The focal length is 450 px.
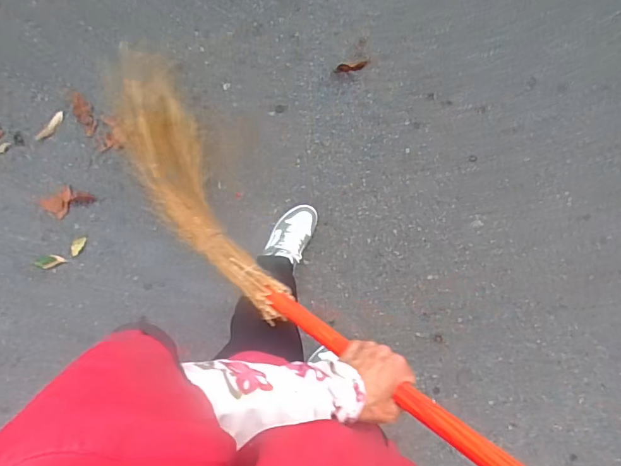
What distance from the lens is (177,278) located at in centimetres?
118.6

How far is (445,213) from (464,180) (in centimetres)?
9.9

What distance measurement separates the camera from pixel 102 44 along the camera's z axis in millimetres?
1172

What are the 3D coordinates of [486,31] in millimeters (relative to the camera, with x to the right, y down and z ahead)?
(461, -528, 1186)

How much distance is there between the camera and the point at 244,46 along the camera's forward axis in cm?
120.1

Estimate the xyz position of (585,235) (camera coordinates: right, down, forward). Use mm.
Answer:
(725, 8, 1180)

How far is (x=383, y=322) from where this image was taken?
1171 millimetres

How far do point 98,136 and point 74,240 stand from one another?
282 mm

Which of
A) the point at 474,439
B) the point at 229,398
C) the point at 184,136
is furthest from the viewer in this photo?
the point at 184,136

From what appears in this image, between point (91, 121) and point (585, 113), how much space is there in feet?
4.244

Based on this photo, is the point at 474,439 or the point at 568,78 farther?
the point at 568,78

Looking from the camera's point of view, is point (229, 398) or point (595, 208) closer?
point (229, 398)

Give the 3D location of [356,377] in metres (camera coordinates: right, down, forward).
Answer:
(0.049, 0.154, 0.475)

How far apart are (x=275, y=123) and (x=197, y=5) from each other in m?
0.374

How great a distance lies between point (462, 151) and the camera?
118.0 cm

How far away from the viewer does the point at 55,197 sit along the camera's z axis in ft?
3.899

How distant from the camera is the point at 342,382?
462 mm

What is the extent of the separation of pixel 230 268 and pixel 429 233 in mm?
617

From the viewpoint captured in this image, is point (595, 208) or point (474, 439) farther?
point (595, 208)

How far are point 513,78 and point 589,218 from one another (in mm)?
419

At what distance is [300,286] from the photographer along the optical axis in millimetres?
1185

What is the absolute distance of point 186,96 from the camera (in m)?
1.181

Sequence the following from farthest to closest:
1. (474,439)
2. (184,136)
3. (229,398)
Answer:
(184,136)
(474,439)
(229,398)
